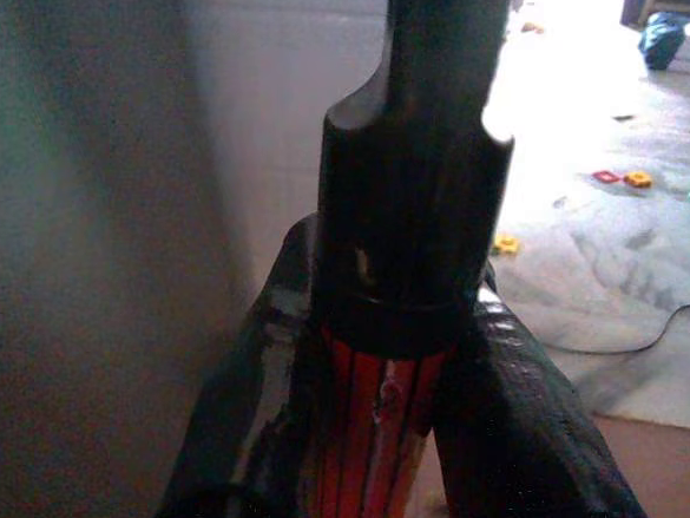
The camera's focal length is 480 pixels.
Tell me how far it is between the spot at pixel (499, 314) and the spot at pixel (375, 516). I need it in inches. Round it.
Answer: 2 inches
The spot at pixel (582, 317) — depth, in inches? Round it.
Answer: 46 inches
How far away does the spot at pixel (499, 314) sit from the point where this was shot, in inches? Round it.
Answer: 3 inches
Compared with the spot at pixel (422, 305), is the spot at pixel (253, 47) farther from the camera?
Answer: yes
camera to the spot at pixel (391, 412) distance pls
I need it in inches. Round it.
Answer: 3 inches
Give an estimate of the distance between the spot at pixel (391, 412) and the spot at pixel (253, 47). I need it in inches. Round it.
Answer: 26 inches
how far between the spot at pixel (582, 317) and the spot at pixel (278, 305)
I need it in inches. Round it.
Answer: 49 inches
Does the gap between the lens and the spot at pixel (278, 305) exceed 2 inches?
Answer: yes
